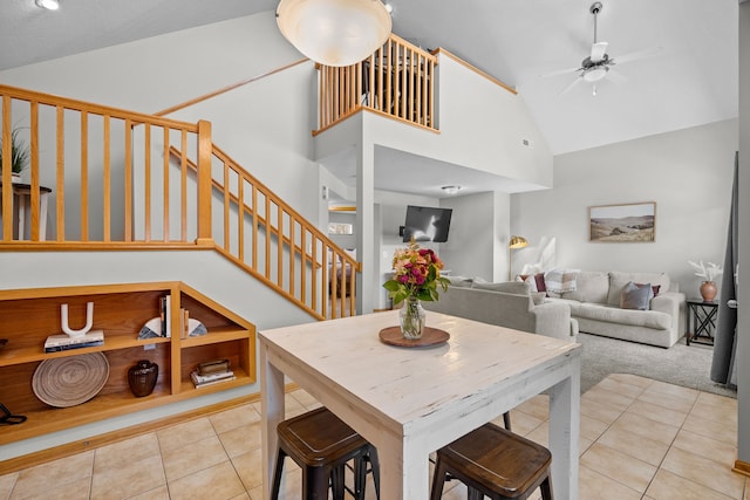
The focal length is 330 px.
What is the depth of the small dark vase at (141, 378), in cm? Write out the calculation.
Edge pixels: (143, 359), (143, 397)
True span ≈ 25.6 cm
Span in the image = 397 − 359 = 38 px
Depth = focal length × true span ÷ span in the image = 330 × 25.6 ÷ 38 = 222.3 cm
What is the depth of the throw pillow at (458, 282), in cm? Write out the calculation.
Edge pixels: (445, 278), (472, 280)
True span ≈ 34.5 cm
Span in the image = √((472 − 445)² + (280 − 278)²) = 27 px
Depth = focal length × true span ÷ span in the image = 330 × 34.5 ÷ 27 = 421.7 cm
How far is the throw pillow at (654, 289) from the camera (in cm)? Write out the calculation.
Edge pixels: (635, 284), (661, 286)
True span ≈ 34.1 cm
Span in the image = √((661 − 635)² + (286 − 284)²) = 26 px
Depth = focal length × true span ÷ span in the image = 330 × 34.1 ÷ 26 = 432.8 cm
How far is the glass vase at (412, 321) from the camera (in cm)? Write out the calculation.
Edge pixels: (412, 297), (412, 340)
True span ≈ 17.8 cm
Span in the image = 340 − 297 = 43 px
Depth = focal length × true span ÷ span in the image = 330 × 17.8 ÷ 43 = 136.6 cm
